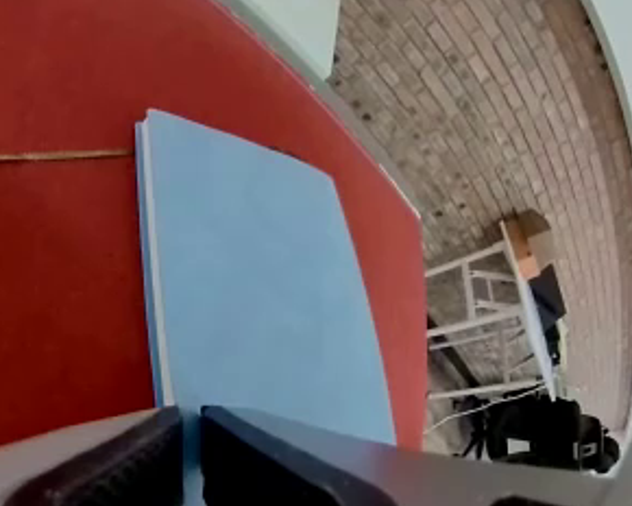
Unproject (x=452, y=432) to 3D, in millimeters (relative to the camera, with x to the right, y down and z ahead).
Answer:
(1065, 1276, 2364)

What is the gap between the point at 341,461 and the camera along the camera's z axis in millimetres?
76

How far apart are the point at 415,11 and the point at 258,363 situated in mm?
1403

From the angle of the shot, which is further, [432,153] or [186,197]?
[432,153]

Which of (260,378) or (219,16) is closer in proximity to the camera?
(260,378)

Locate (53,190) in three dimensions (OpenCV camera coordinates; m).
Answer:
(-0.094, -0.024, 0.093)

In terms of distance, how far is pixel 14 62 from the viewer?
8.9cm

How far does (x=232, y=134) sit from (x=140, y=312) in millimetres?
127

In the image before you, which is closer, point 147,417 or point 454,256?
point 147,417

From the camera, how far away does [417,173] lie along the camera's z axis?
5.320ft

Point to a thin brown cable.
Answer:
(14, 158)

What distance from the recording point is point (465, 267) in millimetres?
1733

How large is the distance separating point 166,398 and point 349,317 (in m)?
0.12

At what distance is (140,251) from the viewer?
0.382 feet

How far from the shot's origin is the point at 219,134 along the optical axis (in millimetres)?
172

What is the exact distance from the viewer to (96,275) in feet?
0.32

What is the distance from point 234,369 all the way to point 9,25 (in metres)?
0.20

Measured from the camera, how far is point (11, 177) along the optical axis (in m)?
0.08
